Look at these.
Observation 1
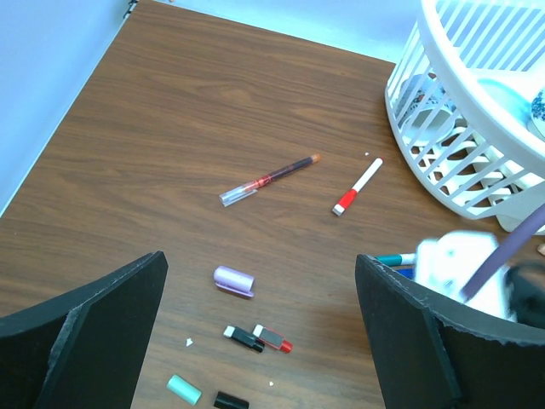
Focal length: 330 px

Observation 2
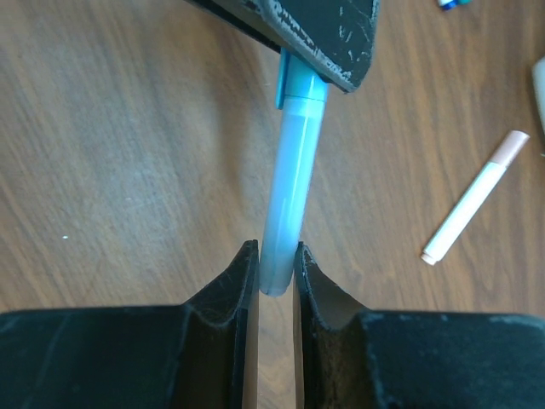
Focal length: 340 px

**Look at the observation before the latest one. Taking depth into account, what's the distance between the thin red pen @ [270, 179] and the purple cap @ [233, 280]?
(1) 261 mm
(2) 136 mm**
2

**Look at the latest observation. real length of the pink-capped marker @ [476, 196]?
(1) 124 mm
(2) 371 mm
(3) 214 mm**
1

